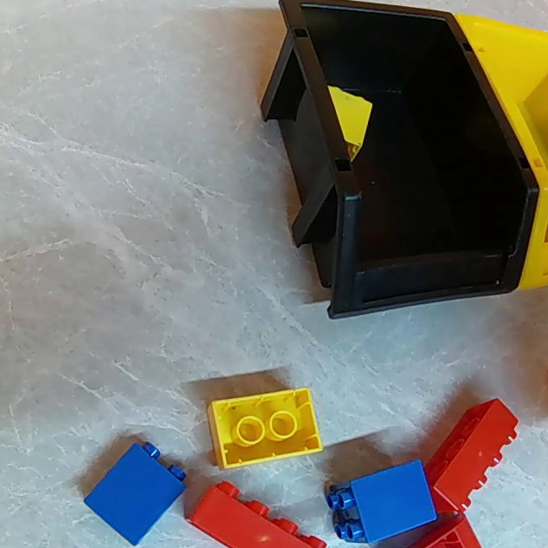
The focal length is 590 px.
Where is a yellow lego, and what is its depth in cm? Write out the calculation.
Position in the image: (267, 425)
Edge pixels: (258, 395), (270, 459)
Apparent size = √((270 - 258)² + (459 - 395)²) = 65 px
True size ≈ 3.1 cm
Depth = focal length · true size / apparent size = 590 · 3.1 / 65 = 28.1 cm
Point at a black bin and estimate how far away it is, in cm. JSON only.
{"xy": [428, 215], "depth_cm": 35.9}
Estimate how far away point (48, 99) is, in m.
0.328
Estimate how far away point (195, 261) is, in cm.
31.4
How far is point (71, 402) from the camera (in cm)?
27.2
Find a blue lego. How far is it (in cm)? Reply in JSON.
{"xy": [132, 496], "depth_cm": 25.0}
